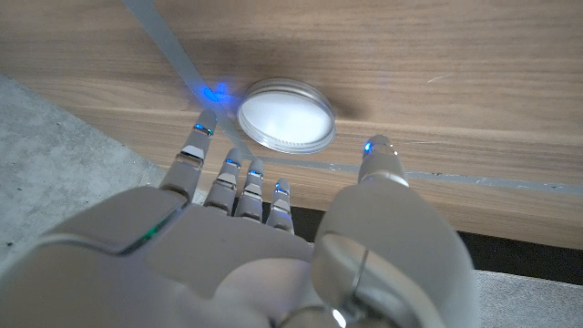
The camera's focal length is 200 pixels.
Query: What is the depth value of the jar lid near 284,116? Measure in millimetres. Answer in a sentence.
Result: The jar lid near 284,116 sits 169 millimetres from the camera.
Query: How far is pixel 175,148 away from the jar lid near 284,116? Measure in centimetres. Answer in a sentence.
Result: The 3D distance between pixel 175,148 and the jar lid near 284,116 comes to 21.8 centimetres.
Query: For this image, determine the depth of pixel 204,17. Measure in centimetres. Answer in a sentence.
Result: In this image, the depth of pixel 204,17 is roughly 11.5 centimetres.
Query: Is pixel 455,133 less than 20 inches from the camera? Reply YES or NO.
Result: YES
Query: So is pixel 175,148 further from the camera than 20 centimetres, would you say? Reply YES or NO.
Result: YES
